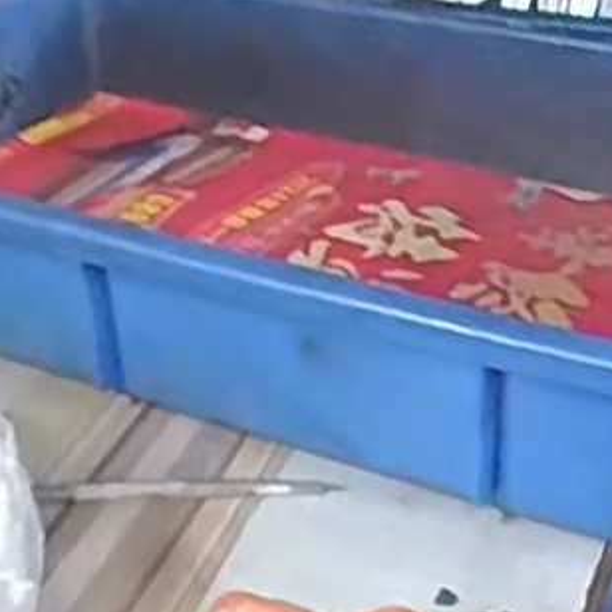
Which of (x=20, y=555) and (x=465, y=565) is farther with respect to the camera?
(x=465, y=565)

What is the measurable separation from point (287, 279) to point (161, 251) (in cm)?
4.8

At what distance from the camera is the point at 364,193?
26.38 inches

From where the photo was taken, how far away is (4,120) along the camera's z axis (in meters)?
0.708

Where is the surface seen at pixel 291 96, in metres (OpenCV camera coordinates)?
(-0.008, -0.112, 0.725)

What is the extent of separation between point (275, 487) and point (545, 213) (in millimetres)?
249

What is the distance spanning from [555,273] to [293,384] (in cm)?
17.6

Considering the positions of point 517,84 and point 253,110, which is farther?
point 253,110

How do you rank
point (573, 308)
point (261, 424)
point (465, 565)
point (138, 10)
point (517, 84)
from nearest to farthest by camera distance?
1. point (465, 565)
2. point (261, 424)
3. point (573, 308)
4. point (517, 84)
5. point (138, 10)

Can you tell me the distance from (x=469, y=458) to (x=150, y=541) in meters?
0.106

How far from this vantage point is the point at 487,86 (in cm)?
65.8

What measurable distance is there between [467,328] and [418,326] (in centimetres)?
1.6

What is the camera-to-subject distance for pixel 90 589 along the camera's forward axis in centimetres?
40.7

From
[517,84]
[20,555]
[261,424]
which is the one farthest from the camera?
[517,84]

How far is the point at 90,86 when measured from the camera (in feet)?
2.513

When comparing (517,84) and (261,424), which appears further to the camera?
(517,84)

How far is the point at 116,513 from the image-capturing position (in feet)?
1.431

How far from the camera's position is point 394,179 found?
67.7 cm

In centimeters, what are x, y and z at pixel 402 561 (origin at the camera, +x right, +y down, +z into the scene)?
(3.0, 8.0, 41.2)

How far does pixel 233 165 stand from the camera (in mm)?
691

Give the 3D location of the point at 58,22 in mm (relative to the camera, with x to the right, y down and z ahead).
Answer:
(-134, -153, 740)

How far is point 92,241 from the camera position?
17.61 inches

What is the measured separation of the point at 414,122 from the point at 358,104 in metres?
0.031
